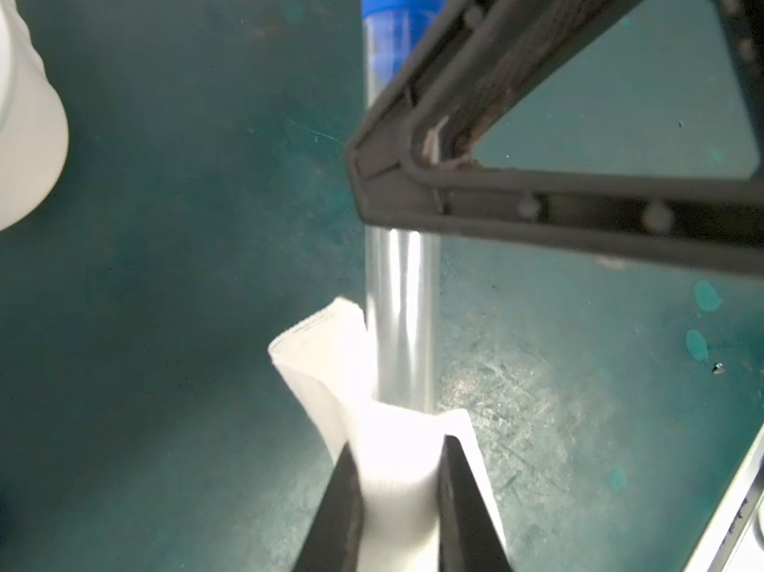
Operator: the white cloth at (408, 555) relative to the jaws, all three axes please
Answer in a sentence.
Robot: The TCP reaches the white cloth at (408, 555) after a tool-frame translation of 0.2 cm right, 0.3 cm down and 1.5 cm back.
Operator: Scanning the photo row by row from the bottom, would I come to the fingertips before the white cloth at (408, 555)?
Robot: No.
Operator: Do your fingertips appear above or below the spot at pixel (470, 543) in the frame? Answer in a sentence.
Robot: In the frame, the fingertips are above the spot at pixel (470, 543).
